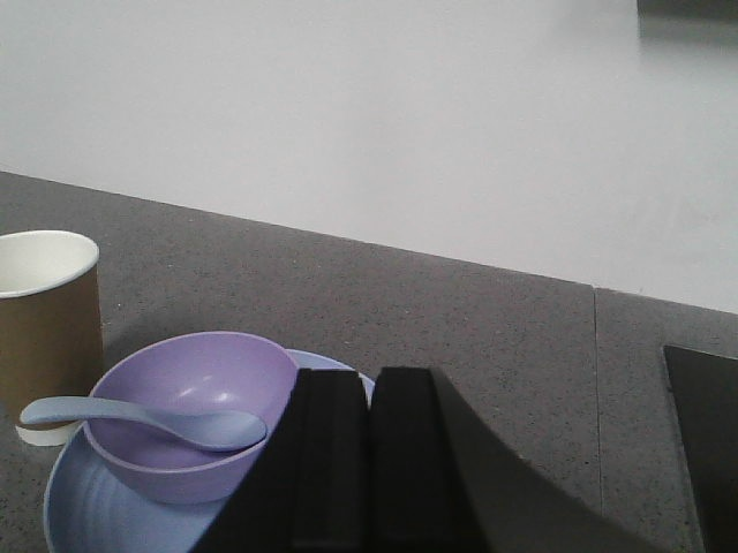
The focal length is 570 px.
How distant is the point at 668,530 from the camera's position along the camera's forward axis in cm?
36.8

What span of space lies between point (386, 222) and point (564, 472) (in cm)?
37.7

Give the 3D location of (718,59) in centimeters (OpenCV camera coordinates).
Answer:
(31.9, -18.3, 53.3)

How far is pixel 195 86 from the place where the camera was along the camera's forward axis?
28.37 inches

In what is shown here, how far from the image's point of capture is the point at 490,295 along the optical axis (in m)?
0.620

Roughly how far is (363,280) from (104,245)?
1.023 ft

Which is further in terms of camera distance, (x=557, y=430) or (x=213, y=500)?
(x=557, y=430)

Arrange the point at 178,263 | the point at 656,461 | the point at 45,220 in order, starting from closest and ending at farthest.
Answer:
the point at 656,461, the point at 178,263, the point at 45,220

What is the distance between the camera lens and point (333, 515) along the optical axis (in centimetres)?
7.4

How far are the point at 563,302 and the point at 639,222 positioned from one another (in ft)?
0.377

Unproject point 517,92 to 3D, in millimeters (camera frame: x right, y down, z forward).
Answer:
(151, -172, 598)

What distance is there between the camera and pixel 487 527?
0.067 meters

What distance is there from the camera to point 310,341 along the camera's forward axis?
1.729 ft

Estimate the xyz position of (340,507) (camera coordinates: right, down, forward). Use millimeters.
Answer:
(-4, 33, 76)

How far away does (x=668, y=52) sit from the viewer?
543 mm

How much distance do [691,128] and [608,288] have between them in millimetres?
187

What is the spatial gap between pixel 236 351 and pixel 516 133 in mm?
376

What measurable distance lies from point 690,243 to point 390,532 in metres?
0.624

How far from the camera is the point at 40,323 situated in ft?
1.157

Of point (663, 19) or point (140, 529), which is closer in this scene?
point (140, 529)

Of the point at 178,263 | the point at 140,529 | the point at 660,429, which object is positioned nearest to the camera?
the point at 140,529

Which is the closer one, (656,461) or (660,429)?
(656,461)

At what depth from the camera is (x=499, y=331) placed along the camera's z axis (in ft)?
1.833
